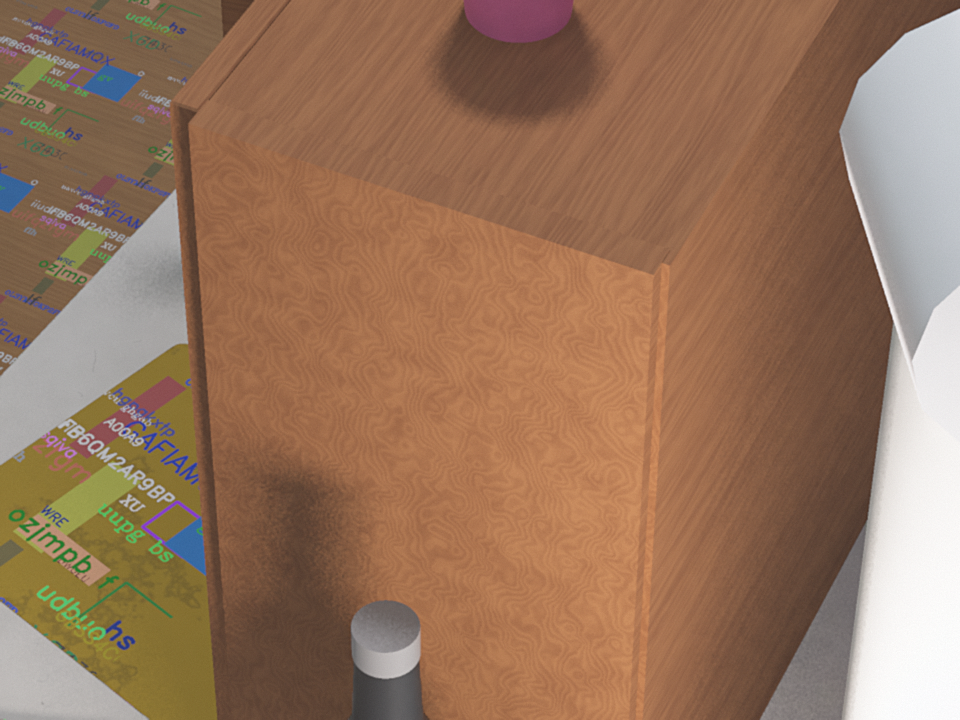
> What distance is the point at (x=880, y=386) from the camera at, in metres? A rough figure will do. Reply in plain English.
The scene depth at the point at (x=880, y=386) is 1.9 m.
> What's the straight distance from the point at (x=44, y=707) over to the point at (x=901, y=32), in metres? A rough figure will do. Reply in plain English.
Going straight from the point at (x=44, y=707) to the point at (x=901, y=32) covers 0.6 m.
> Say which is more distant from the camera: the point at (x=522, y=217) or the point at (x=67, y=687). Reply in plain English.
Of the two, the point at (x=522, y=217) and the point at (x=67, y=687), the farther is the point at (x=67, y=687).
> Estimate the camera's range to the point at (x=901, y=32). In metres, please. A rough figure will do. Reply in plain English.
The point at (x=901, y=32) sits 1.6 m from the camera.
